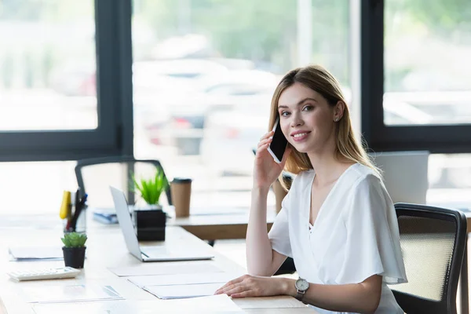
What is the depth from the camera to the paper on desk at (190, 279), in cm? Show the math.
Opposite edges: (131, 282), (239, 276)
Real size across the view ≈ 30.0 cm
Apparent size = √((239 - 131)² + (282 - 276)²) = 108 px
Focal length ≈ 1130 px
Depth = focal length × real size / apparent size = 1130 × 30.0 / 108 = 313.9 cm
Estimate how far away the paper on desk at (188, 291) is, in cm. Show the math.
Opposite edges: (143, 288), (223, 285)
Real size across the view ≈ 20.4 cm
Apparent size = √((223 - 143)² + (288 - 285)²) = 80 px
Depth = focal length × real size / apparent size = 1130 × 20.4 / 80 = 288.1 cm
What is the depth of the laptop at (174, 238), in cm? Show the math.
Opposite edges: (111, 193), (214, 256)
Real size across the view ≈ 39.4 cm
Apparent size = √((214 - 111)² + (256 - 193)²) = 121 px
Depth = focal length × real size / apparent size = 1130 × 39.4 / 121 = 368.0 cm
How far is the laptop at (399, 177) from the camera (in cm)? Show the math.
Opposite edges: (369, 155), (429, 155)
Real size across the view ≈ 26.3 cm
Apparent size = 429 - 369 = 60 px
Depth = focal length × real size / apparent size = 1130 × 26.3 / 60 = 495.3 cm
